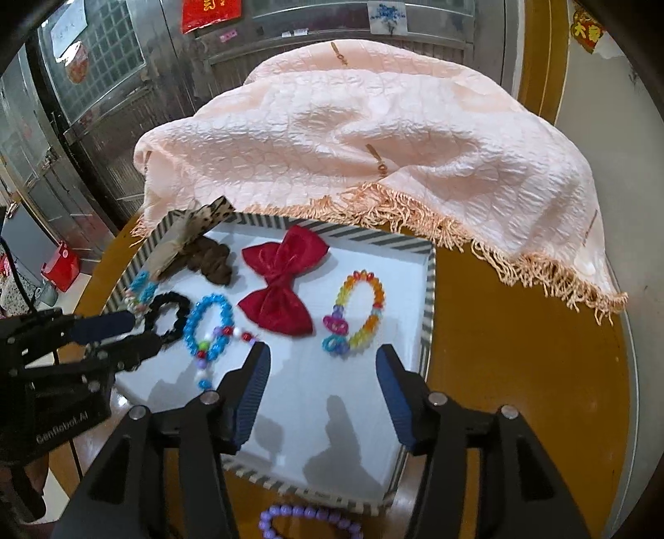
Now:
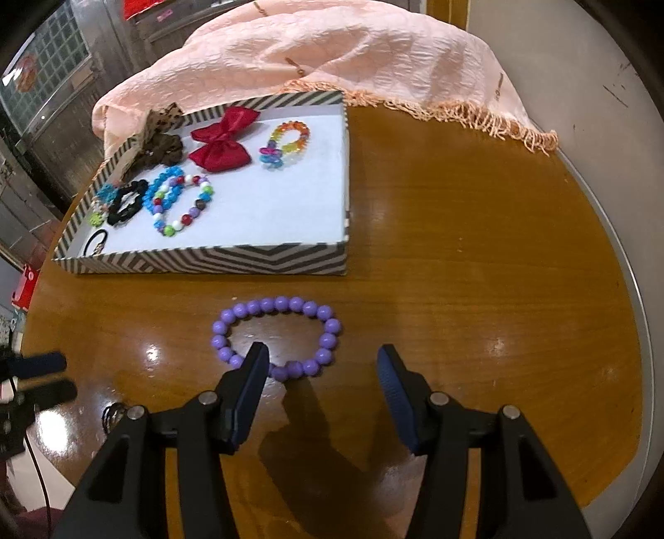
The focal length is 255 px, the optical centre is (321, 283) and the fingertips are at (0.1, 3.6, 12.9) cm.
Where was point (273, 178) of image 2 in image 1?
[334, 367]
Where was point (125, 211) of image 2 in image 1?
[164, 337]
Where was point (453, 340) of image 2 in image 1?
out of view
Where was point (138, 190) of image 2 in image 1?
[178, 308]
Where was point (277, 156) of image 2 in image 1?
[342, 334]
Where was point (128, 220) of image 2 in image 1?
[167, 345]
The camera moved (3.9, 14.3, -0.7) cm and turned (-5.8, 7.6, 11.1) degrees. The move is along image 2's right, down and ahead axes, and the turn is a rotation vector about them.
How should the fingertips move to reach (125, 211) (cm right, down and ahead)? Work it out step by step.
Same point in image 1: (164, 337)
Lens distortion: too large to triangulate
Depth by eye ≈ 20.7 cm
Right of the camera ≈ -21.1 cm
Down from the camera ≈ -7.8 cm
From the fingertips = (right, down, depth) − fingertips = (-21.1, -7.8, 20.7) − (0.1, 3.6, 12.9) = (-21.2, -11.4, 7.8) cm
If I closed now, would that point be between the fingertips? no
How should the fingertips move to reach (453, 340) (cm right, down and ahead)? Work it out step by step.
Same point in image 1: out of view, so can't triangulate
Depth by eye ≈ 13.8 cm
Right of the camera ≈ 8.1 cm
Down from the camera ≈ 3.5 cm
From the fingertips = (right, down, depth) − fingertips = (8.1, 3.5, 13.8) − (0.1, 3.6, 12.9) = (8.0, -0.1, 0.9) cm
If I closed now, would that point be between the fingertips? no
